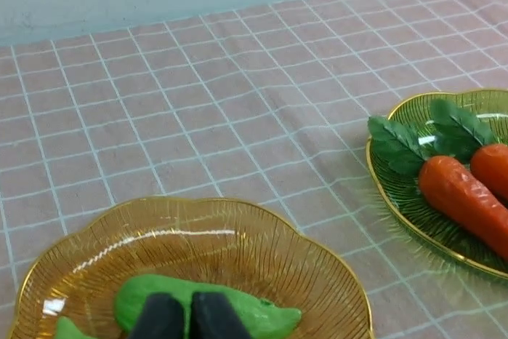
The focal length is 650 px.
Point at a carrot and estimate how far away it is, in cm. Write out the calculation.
Location: (456, 195)
Endpoints: (450, 219), (483, 184)
Size in pixels = √((483 − 450)² + (219 − 184)²) = 48 px
Physical size ≈ 3.8 cm
Distance = focal length × physical size ÷ size in pixels = 650 × 3.8 ÷ 48 = 51.5 cm
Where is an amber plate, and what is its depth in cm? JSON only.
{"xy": [217, 240], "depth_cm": 50.0}
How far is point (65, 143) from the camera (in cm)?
61.1
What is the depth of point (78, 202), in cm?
55.2
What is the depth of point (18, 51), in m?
0.732
